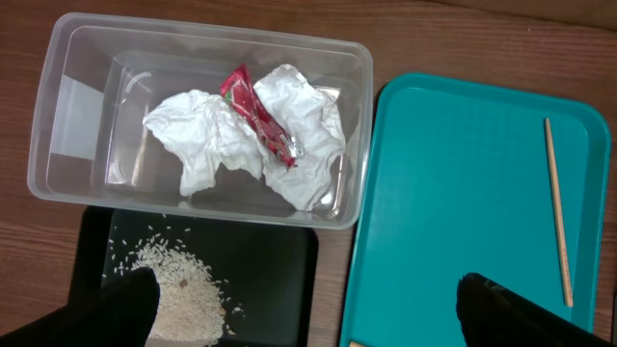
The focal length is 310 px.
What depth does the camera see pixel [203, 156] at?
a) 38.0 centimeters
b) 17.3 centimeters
a)
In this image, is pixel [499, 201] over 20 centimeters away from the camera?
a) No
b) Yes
b)
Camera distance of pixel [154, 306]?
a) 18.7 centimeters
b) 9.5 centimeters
b)
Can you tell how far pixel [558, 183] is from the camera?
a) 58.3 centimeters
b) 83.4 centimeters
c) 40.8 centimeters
c)
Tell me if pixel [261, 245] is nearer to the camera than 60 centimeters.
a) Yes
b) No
a)
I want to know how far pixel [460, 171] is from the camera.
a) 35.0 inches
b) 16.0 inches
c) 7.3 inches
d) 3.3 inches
b)
